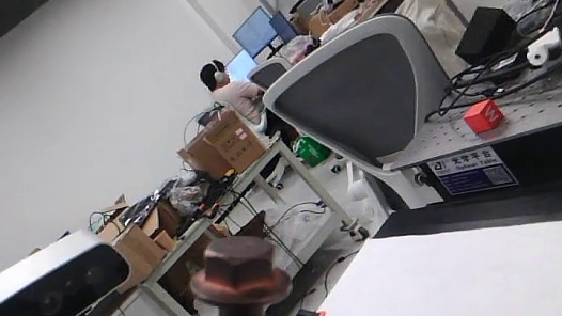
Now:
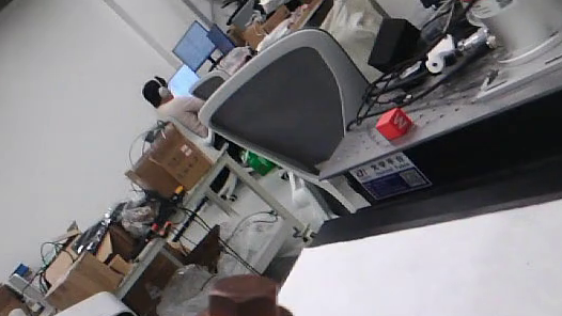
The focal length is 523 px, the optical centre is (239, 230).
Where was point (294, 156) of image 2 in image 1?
[356, 146]
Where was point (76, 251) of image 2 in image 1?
[123, 223]
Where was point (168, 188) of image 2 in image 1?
[219, 170]
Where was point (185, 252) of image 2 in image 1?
[228, 235]
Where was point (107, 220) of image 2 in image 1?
[156, 196]
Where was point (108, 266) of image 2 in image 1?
[153, 240]
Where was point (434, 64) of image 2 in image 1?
[536, 56]
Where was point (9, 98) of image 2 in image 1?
[71, 68]
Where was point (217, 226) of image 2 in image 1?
[263, 212]
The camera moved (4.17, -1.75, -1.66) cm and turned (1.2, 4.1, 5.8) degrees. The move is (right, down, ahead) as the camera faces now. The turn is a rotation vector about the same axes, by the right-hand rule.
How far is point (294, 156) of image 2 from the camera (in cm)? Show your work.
Same point in image 1: (356, 146)
Lens distortion: small
With the camera's turn undone = (356, 146) rotated by (-1.2, -4.1, -5.8) degrees = (309, 149)
Parallax in x = 309 - 294 = 15 px
Pixels from centre = 309 - 239 = 70 px
Depth = (focal length · move right - pixels from centre · move ahead) / parallax = (523 · 4.17 - 70 · (-1.66)) / 15 = (2180.91 - (-116.2)) / 15 = 2297.11 / 15 = 153.1 cm
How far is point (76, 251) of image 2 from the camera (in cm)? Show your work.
Same point in image 1: (123, 223)
Lens distortion: small
With the camera's turn undone = (123, 223) rotated by (-1.2, -4.1, -5.8) degrees = (84, 248)
Parallax in x = 84 - 76 = 8 px, too small to triangulate
Estimated depth ≈ 282.0 cm
